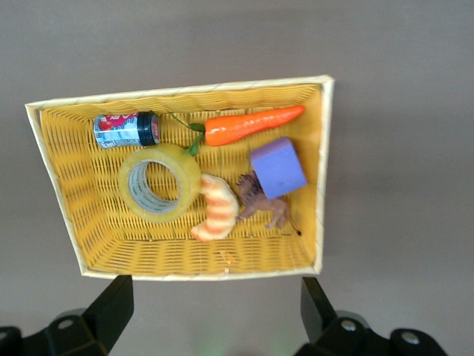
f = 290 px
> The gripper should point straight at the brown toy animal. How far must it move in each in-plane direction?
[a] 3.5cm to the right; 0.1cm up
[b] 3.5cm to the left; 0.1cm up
[a]
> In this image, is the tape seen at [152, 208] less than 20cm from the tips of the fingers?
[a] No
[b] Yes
[a]
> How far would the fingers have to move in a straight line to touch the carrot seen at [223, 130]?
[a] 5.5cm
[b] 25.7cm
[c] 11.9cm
[b]
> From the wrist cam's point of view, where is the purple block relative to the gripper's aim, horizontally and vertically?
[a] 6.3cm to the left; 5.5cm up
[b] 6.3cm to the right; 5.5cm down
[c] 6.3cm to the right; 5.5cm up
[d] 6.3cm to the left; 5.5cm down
[c]
